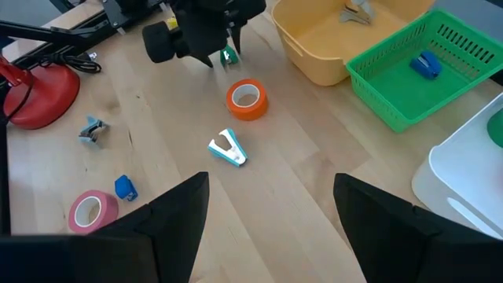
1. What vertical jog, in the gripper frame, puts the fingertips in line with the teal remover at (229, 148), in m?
down: 0.089
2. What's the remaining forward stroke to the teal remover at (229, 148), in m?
0.256
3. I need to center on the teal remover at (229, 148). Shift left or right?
left
